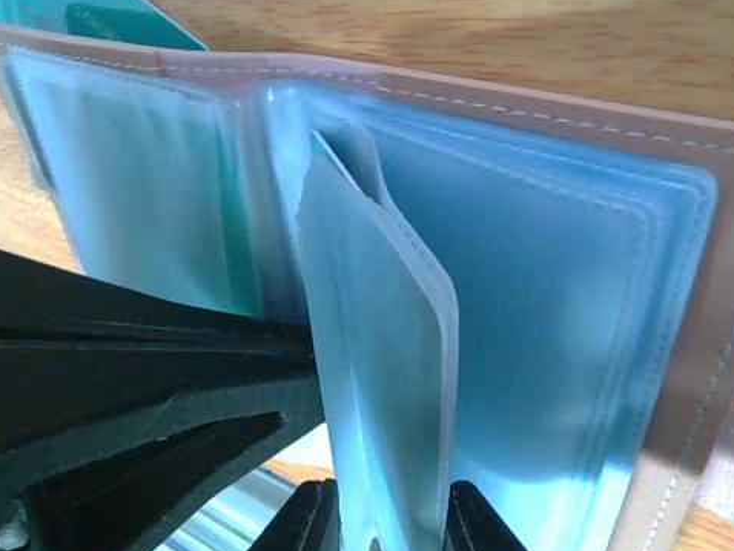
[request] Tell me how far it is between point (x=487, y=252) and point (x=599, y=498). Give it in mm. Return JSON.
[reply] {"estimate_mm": 51}
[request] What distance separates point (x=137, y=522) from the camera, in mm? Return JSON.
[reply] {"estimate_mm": 109}
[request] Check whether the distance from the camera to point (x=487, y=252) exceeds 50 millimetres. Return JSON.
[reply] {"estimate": true}
